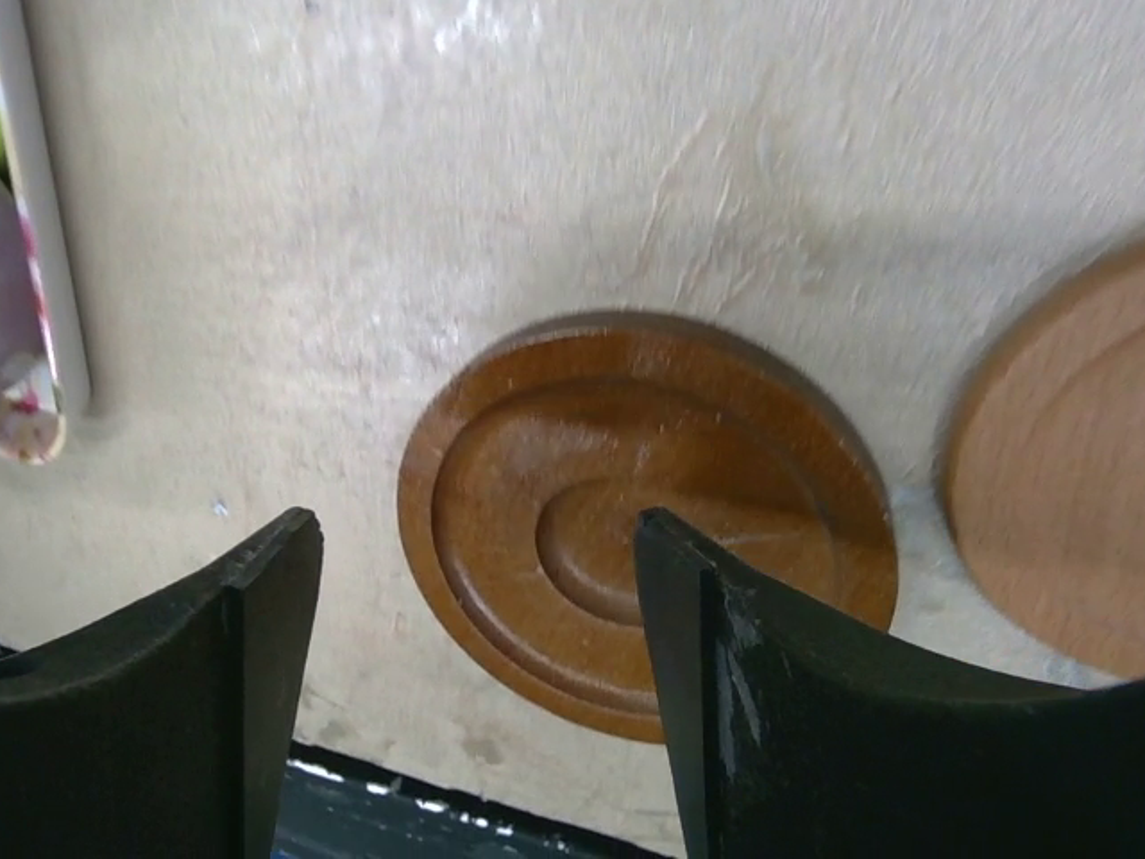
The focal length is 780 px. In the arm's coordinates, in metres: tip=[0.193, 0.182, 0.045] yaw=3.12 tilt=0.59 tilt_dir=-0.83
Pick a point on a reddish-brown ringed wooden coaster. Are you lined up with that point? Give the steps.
Reddish-brown ringed wooden coaster: at (619, 412)
Going straight down, the gripper lands at: (528, 460)
Error right in the image ≈ 0.020 m
Error up in the image ≈ 0.015 m
Image right, in the arm's axes = (cos(yaw), sin(yaw)) = (cos(3.12), sin(3.12)) = (-1.000, 0.022)
Image up, in the arm's axes = (-sin(yaw), cos(yaw)) = (-0.022, -1.000)
Move = error right · image right + error up · image up = 0.020 · (-1.000, 0.022) + 0.015 · (-0.022, -1.000) = (-0.020, -0.015) m
New position = tip + move = (0.193, 0.182) + (-0.020, -0.015) = (0.173, 0.167) m
Distance to move = √((-0.020)² + (-0.015)²) = 0.025 m
Lined up (within 0.02 m)? 0.025 ≥ 0.02, so no
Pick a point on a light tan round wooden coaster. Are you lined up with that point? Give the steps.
Light tan round wooden coaster: at (1088, 446)
Going straight down, the gripper lands at: (528, 460)
Error right in the image ≈ 0.099 m
Error up in the image ≈ 0.022 m
Image right, in the arm's axes = (cos(yaw), sin(yaw)) = (cos(3.12), sin(3.12)) = (-1.000, 0.022)
Image up, in the arm's axes = (-sin(yaw), cos(yaw)) = (-0.022, -1.000)
Move = error right · image right + error up · image up = 0.099 · (-1.000, 0.022) + 0.022 · (-0.022, -1.000) = (-0.099, -0.020) m
New position = tip + move = (0.193, 0.182) + (-0.099, -0.020) = (0.094, 0.162) m
Distance to move = √((-0.099)² + (-0.020)²) = 0.101 m
Lined up (within 0.02 m)? 0.101 ≥ 0.02, so no
